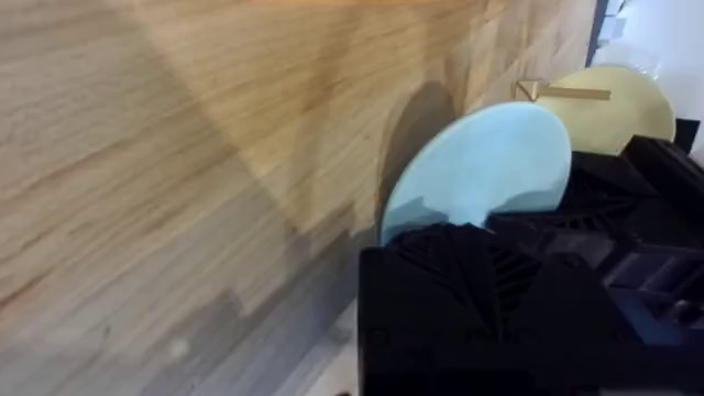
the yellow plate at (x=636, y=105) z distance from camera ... 331 millimetres.
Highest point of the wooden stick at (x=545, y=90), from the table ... 67 millimetres.
